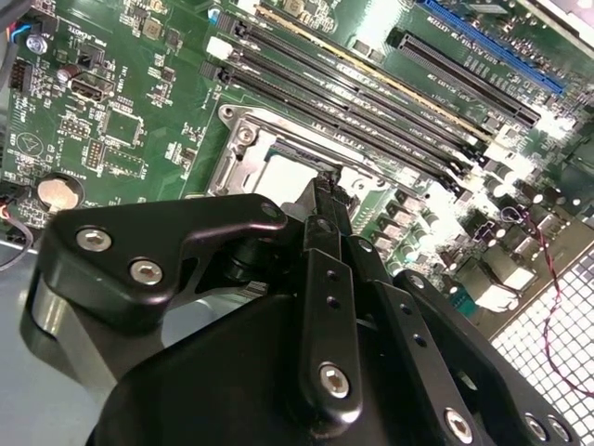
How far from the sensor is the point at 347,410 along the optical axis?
0.060m

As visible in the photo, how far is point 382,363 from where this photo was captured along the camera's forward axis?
0.082 m

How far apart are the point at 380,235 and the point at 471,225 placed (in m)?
0.060

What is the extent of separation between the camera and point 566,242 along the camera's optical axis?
21.9 cm

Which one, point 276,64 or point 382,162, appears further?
point 382,162

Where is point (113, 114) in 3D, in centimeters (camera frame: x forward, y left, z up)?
(18.1, 9.1, 5.3)

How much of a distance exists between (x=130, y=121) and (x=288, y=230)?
11.9 cm

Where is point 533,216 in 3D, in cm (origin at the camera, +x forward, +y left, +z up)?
(23.1, -15.1, 0.3)

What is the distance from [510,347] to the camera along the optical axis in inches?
9.04

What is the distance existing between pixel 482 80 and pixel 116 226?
17.9 centimetres

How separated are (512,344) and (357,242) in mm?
173

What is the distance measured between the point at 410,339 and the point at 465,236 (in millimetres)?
182

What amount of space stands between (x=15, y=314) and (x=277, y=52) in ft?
0.589

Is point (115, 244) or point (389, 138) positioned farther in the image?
point (389, 138)

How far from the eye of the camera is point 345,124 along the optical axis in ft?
0.624

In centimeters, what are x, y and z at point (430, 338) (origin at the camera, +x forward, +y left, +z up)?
(8.5, -3.1, -2.7)

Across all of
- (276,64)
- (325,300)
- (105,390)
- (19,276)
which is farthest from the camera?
(19,276)

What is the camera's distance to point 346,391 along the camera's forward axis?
6.3 centimetres

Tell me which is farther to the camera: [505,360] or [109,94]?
[109,94]

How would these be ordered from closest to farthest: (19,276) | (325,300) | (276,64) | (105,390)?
1. (105,390)
2. (325,300)
3. (276,64)
4. (19,276)

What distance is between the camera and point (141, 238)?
7.6 centimetres

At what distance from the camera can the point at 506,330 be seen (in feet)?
0.775

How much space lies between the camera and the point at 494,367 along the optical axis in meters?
0.089
